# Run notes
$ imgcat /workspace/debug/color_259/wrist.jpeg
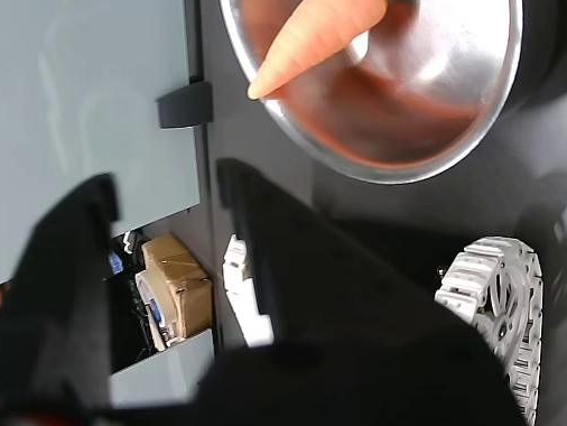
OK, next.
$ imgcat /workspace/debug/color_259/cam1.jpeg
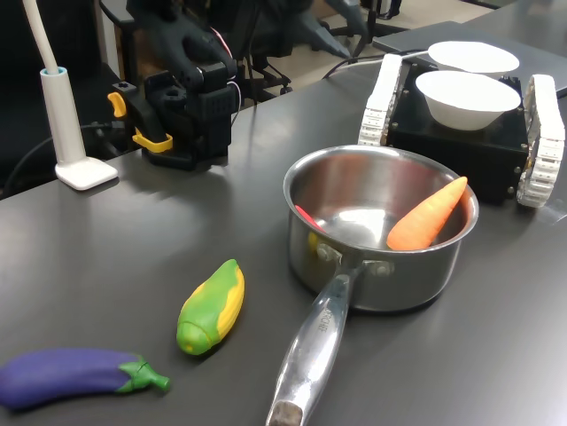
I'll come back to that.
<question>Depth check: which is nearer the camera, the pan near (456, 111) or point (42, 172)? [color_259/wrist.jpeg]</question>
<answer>the pan near (456, 111)</answer>
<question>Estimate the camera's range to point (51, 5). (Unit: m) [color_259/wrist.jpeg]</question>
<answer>0.420 m</answer>
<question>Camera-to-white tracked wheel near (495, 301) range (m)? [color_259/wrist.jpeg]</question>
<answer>0.276 m</answer>
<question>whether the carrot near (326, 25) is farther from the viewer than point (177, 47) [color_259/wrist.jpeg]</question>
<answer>no</answer>
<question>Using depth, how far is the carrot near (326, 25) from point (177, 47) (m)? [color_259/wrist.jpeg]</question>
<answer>0.306 m</answer>
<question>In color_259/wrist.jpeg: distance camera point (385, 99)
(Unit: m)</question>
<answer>0.330 m</answer>
